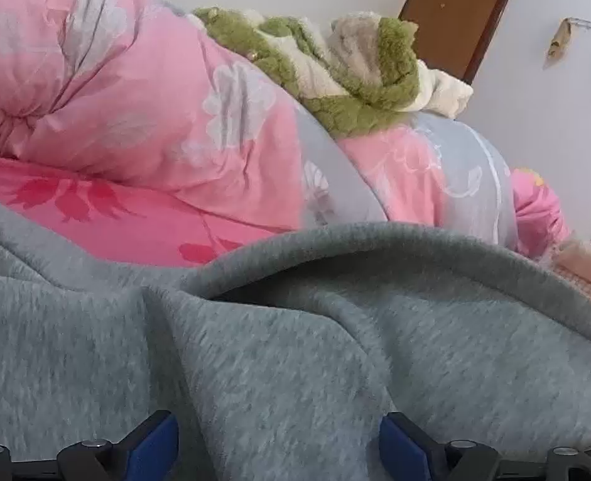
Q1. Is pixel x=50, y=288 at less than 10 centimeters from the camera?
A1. no

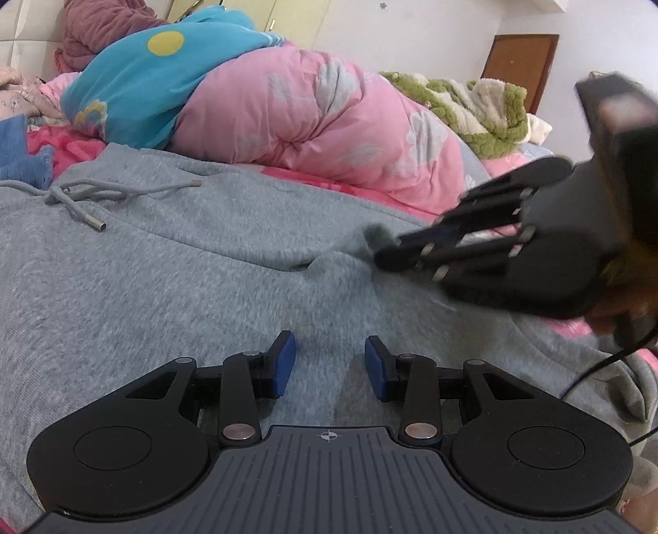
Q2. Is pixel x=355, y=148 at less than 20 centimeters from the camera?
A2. no

